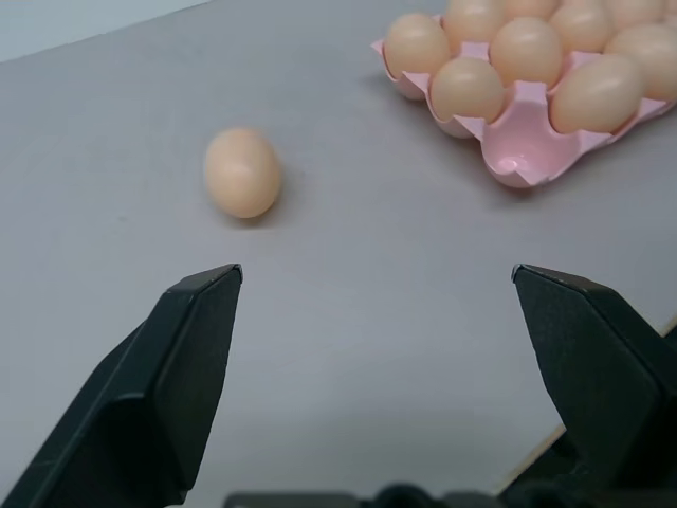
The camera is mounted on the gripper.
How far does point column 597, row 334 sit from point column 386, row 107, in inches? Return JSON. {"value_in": 8.9}
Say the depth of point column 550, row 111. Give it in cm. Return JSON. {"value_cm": 22.9}
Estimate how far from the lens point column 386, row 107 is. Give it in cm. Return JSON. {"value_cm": 27.0}
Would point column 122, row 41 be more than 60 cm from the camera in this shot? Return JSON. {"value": false}
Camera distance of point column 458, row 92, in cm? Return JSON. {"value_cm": 21.9}
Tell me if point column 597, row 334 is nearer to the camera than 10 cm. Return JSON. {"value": true}
